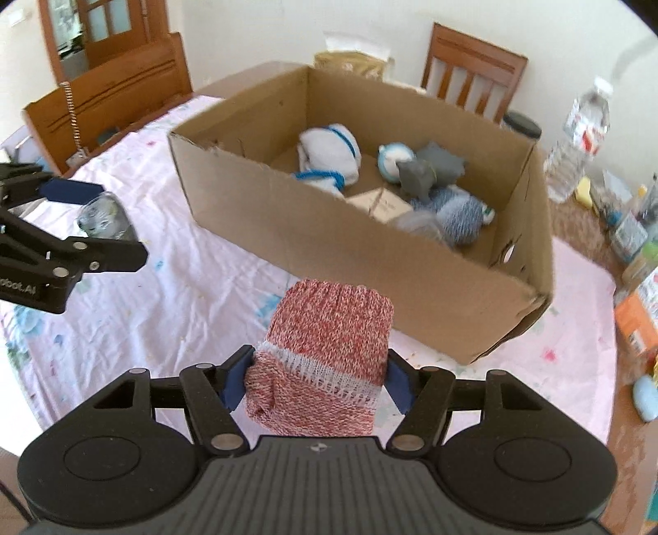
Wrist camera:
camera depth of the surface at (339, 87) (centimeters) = 31
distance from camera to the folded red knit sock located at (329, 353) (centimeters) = 12
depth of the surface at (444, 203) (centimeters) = 27
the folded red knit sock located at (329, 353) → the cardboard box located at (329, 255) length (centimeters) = 10
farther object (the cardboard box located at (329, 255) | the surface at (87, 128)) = surface at (87, 128)
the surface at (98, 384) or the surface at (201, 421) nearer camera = surface at (201, 421)
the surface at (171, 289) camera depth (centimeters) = 24
